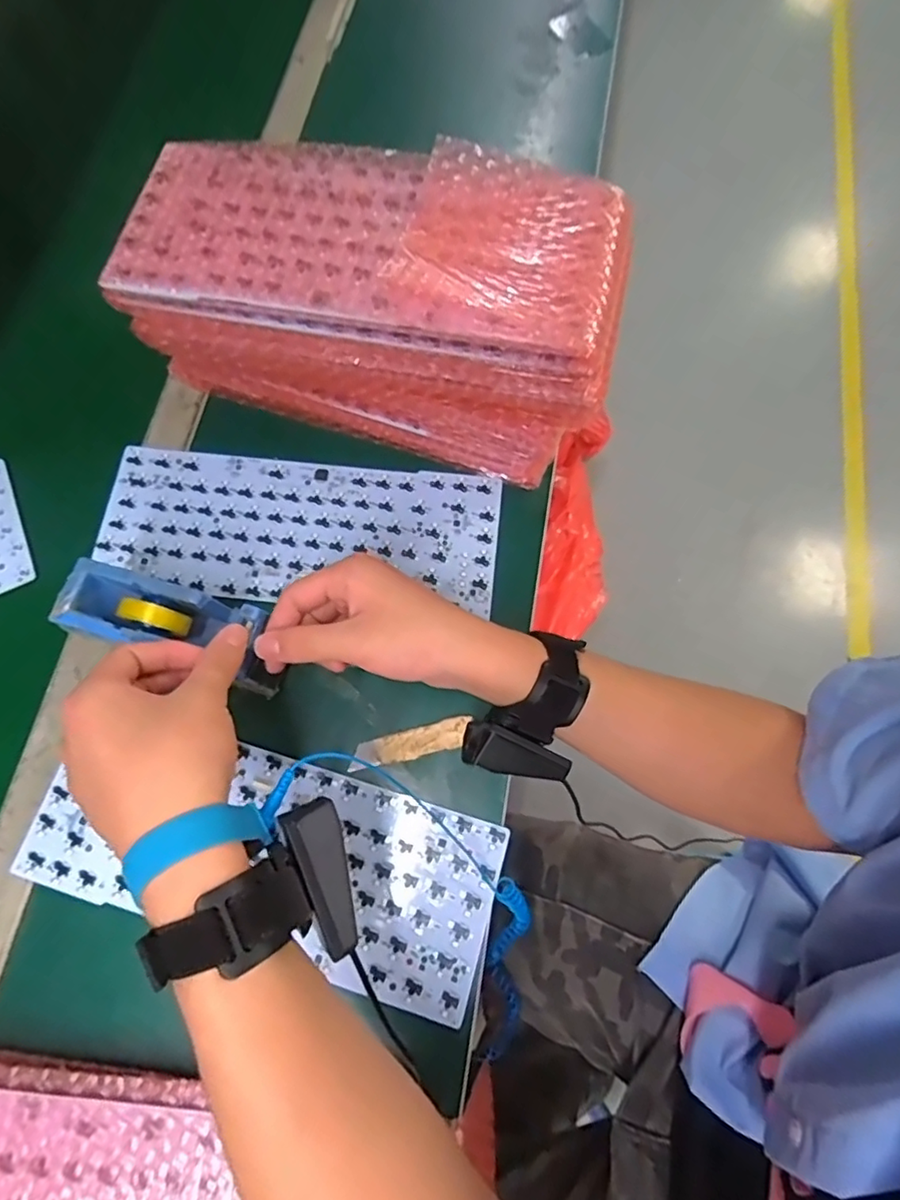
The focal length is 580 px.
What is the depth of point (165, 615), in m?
0.371
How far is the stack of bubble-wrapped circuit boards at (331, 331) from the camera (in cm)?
42.6
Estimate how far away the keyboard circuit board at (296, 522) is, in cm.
46.4
